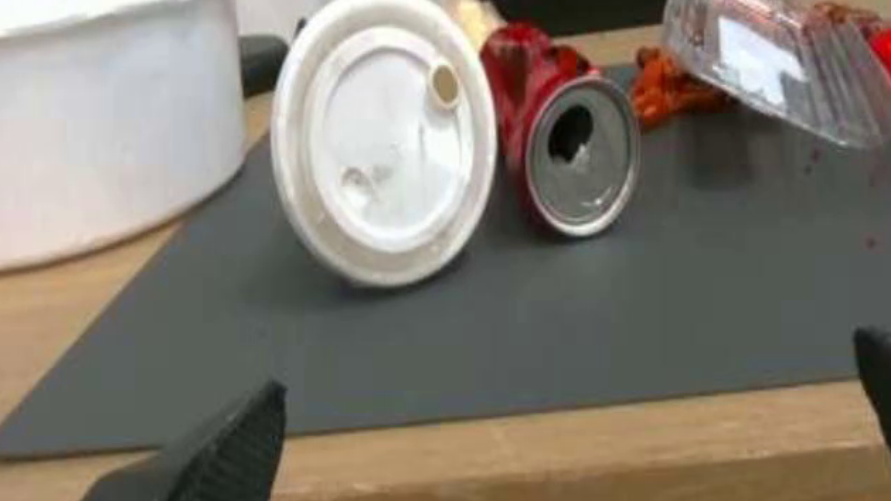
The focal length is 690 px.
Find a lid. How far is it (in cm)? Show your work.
Position in the image: (383, 108)
Edges: (272, 136), (495, 136)
Size in the image = 495 - 272 = 223 px
Real size: about 8.6 cm
Distance = focal length * real size / size in the image = 690 * 8.6 / 223 = 26.6 cm
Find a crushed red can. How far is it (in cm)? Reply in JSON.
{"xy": [567, 125], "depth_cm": 29.9}
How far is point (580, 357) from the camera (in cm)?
23.3
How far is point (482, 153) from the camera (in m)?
0.280
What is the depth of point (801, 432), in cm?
19.2
